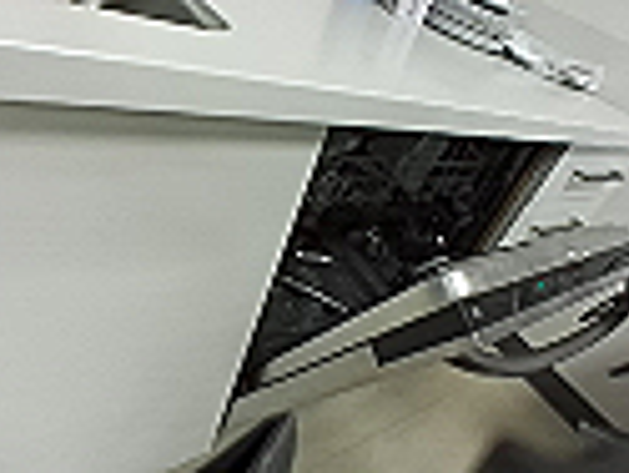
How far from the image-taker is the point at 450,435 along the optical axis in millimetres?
1293

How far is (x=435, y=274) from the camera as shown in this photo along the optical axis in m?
0.505

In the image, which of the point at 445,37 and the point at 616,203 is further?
the point at 616,203

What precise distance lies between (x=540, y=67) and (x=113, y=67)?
3.313 feet

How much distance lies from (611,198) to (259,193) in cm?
116.5

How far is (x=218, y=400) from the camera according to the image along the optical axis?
26.05 inches

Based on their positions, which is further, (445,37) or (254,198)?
(445,37)

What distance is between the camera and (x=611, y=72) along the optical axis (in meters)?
1.175

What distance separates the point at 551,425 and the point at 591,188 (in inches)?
32.40

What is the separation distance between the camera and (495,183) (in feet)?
3.348

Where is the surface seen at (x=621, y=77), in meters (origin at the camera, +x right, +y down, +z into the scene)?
(0.828, -0.429, 1.159)

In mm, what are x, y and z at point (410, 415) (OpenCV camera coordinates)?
(280, 522, 1310)

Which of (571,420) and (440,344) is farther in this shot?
(571,420)

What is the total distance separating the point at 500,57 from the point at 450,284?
77.7 cm

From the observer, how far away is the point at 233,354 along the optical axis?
2.000 ft

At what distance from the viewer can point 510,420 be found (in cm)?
140.8

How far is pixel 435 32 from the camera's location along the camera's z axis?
98.9 centimetres

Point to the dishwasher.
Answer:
(440, 239)
